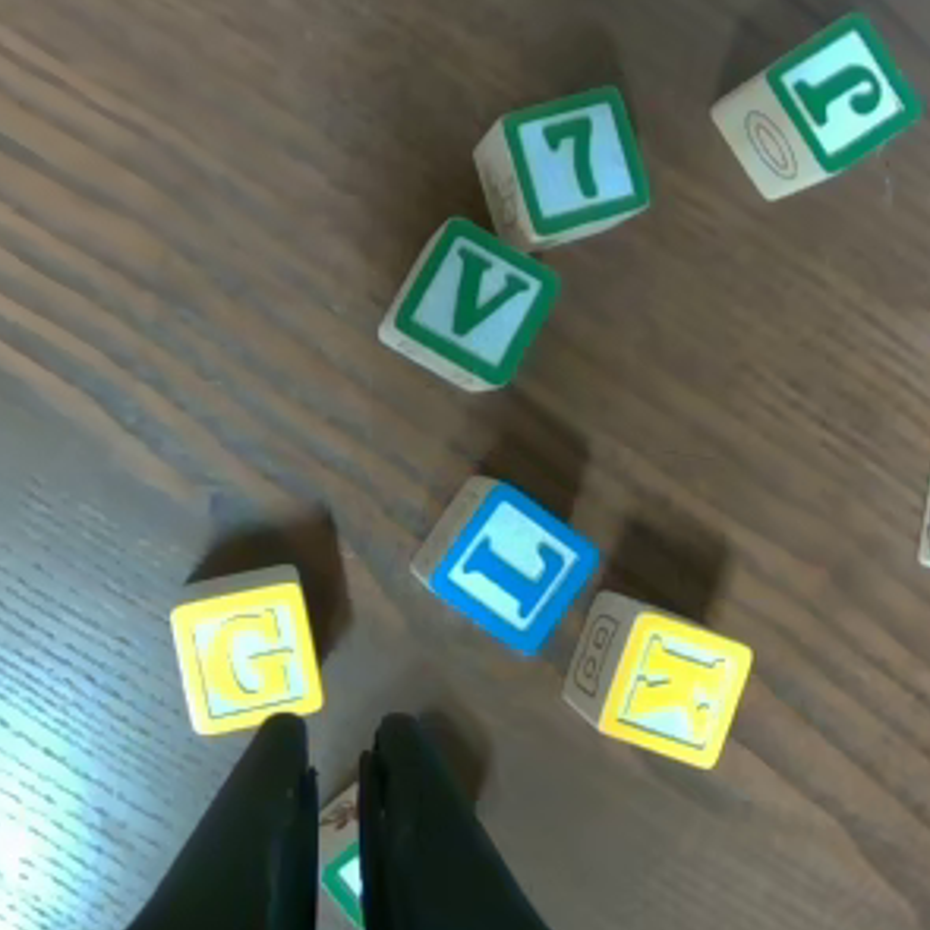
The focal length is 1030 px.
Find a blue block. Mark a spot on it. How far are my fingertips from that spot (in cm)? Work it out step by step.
Where the fingertips would meet: at (318, 773), depth ≈ 9.5 cm
Blue block: at (515, 569), depth ≈ 23.5 cm
Forward = object depth - fingertip depth = 23.5 - 9.5 = 14.0 cm
Right of the fingertips ≈ 4.4 cm
Down from the fingertips ≈ 0.2 cm
Total distance = sqrt(forward^2 + right^2 + down^2) = sqrt(14.0^2 + 4.4^2 + 0.2^2) = 14.7 cm
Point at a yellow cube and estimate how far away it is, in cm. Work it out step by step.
Location: (241, 616)
Edges: (182, 664), (311, 637)
Apparent span = sqrt((311 - 182)^2 + (664 - 637)^2) = 132 px
Real span ≈ 3.0 cm
Depth = focal length * real span / apparent span = 1030 * 3.0 / 132 = 23.4 cm
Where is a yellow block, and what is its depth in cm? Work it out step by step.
Location: (682, 676)
Edges: (653, 751), (697, 630)
Apparent span = sqrt((697 - 653)^2 + (751 - 630)^2) = 129 px
Real span ≈ 3.0 cm
Depth = focal length * real span / apparent span = 1030 * 3.0 / 129 = 24.0 cm
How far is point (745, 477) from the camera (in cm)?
27.0
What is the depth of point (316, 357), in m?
0.263
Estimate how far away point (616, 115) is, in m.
0.238
